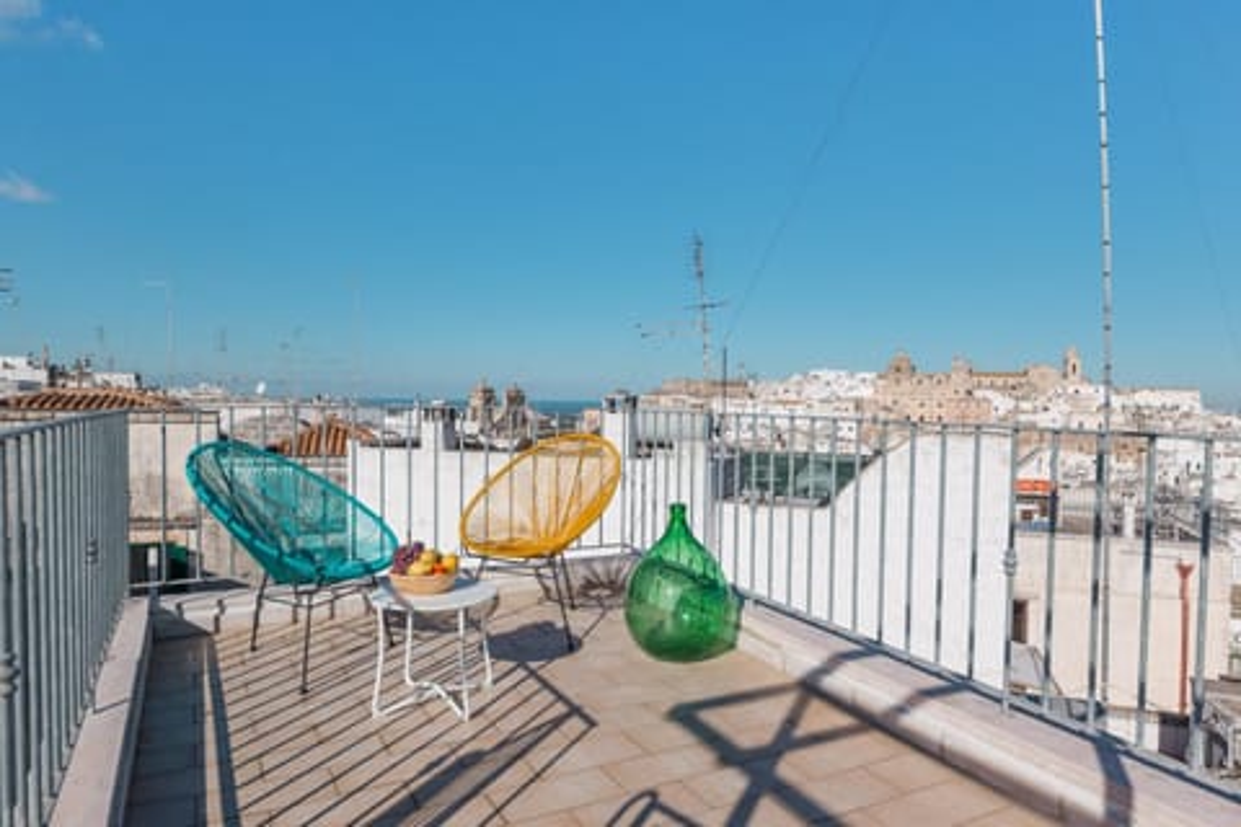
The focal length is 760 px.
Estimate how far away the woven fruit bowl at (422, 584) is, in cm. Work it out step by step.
Edges: (389, 584), (455, 584)
Actual size ~ 22.2 cm
Size in pixels = 455 - 389 = 66 px
Distance = focal length * actual size / size in pixels = 760 * 22.2 / 66 = 255.6 cm
